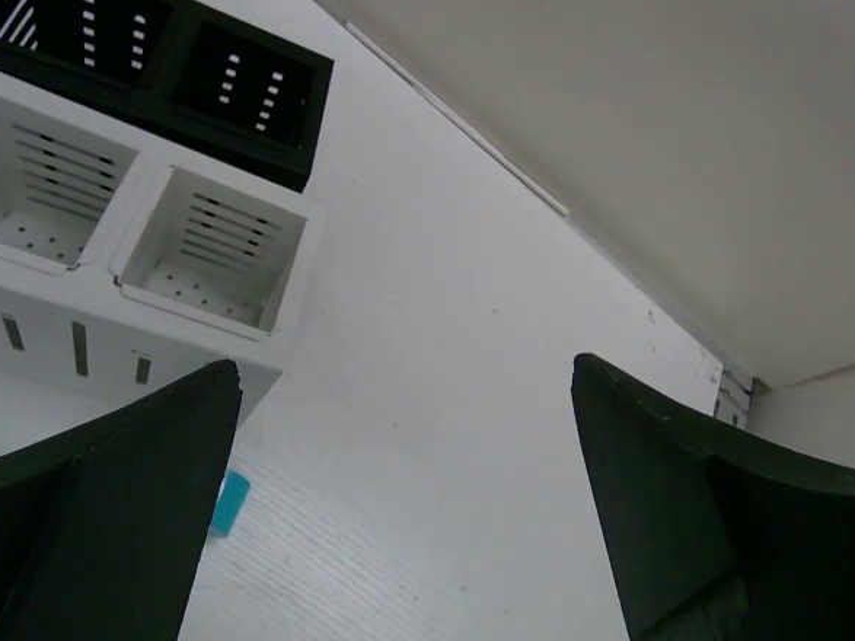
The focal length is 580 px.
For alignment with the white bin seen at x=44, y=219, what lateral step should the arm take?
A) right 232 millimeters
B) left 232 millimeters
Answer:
B
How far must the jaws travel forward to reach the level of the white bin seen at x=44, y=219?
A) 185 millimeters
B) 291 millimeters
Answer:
A
